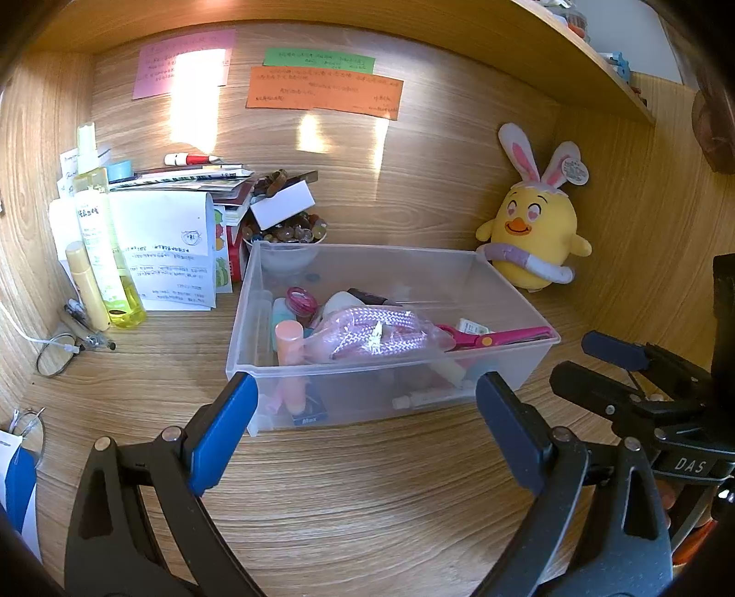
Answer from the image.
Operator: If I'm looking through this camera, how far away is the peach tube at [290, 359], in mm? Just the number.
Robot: 145
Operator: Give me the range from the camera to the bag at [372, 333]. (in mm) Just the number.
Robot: 148
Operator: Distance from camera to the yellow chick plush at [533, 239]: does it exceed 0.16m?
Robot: Yes.
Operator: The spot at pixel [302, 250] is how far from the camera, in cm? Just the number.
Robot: 27.2
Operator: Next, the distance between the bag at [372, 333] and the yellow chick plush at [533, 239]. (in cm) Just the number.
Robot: 33.3
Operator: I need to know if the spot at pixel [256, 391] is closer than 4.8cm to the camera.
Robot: No.
